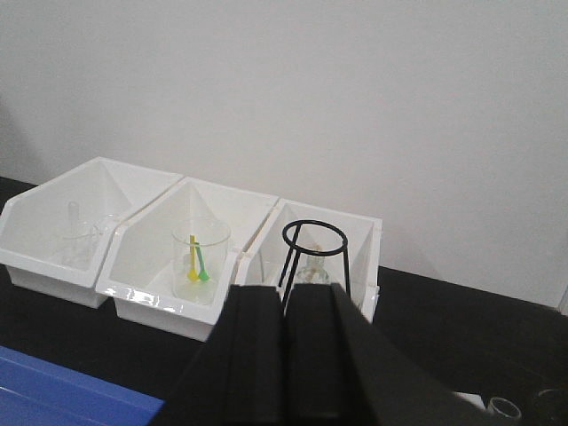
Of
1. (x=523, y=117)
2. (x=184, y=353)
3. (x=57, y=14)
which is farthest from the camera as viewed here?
(x=57, y=14)

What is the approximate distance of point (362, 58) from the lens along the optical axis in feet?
2.015

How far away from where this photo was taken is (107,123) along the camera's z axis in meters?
0.766

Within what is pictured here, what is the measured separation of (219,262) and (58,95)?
45.3cm

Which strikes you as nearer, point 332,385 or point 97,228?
point 332,385

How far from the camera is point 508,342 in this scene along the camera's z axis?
1.960ft

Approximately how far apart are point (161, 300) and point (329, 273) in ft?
0.688

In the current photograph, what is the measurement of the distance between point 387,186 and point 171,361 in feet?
1.295

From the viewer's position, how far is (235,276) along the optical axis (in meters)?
0.500

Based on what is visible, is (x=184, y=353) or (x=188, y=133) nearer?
(x=184, y=353)

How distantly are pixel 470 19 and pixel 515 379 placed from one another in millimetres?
453

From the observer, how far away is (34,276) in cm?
56.0

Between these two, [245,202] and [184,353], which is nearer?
[184,353]

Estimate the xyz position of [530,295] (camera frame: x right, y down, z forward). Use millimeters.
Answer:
(384, 147, 684)

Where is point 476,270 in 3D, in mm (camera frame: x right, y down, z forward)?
(304, 109, 692)

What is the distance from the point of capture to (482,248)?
2.217 feet

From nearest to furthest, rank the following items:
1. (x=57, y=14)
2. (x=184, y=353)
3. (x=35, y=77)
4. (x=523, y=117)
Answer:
(x=184, y=353) → (x=523, y=117) → (x=57, y=14) → (x=35, y=77)

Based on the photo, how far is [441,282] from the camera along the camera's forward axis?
27.90 inches

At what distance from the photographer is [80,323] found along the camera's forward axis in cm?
53.5

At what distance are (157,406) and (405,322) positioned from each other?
13.83 inches

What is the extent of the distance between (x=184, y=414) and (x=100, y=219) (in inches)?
27.91

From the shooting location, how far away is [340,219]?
640 millimetres

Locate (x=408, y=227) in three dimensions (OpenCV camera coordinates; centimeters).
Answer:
(19.9, 4.2, 69.4)
